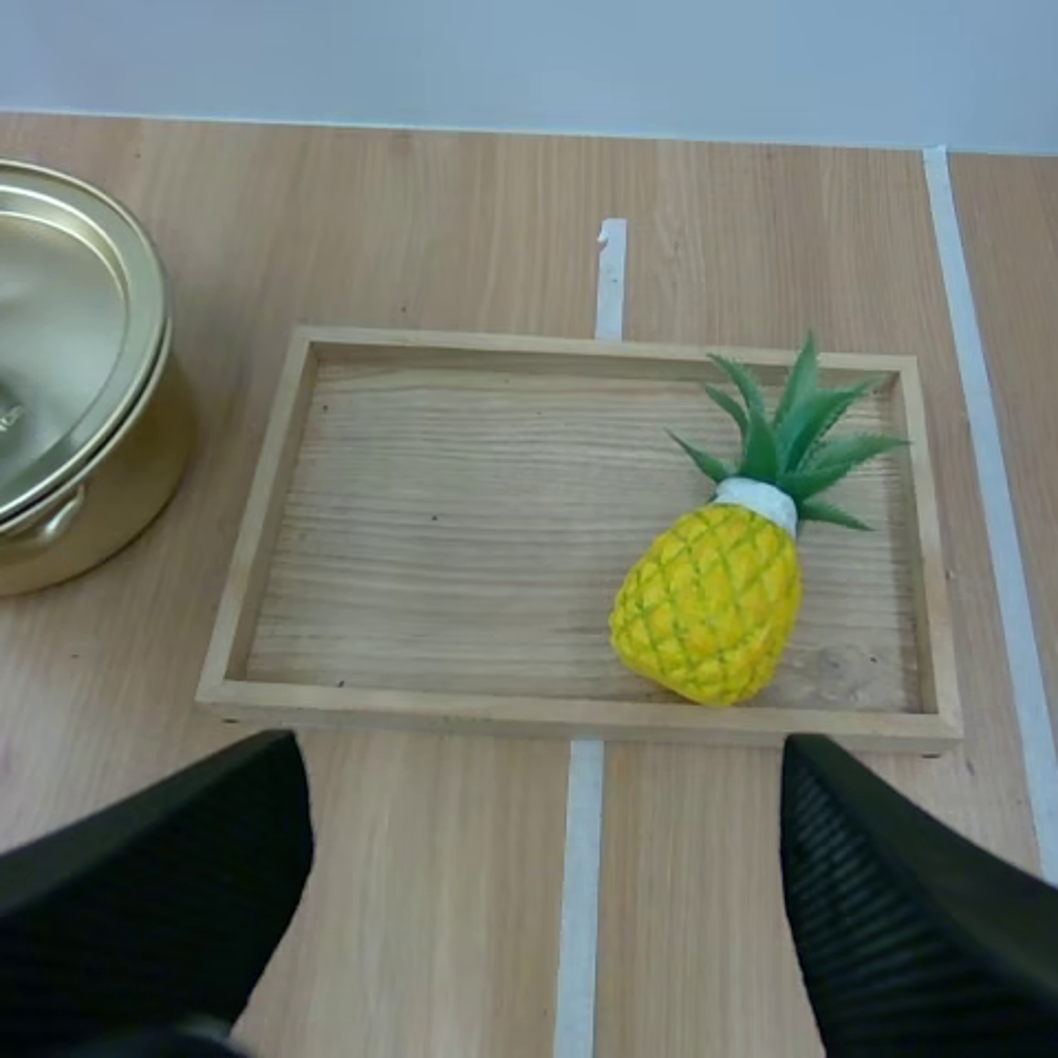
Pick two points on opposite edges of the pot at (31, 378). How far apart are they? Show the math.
Physical size ≈ 15.6 cm
Opposite edges: (61, 173), (61, 583)
Apparent size = 583 − 173 = 410 px
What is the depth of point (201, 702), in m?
0.292
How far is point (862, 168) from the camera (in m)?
0.437
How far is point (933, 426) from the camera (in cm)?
37.2
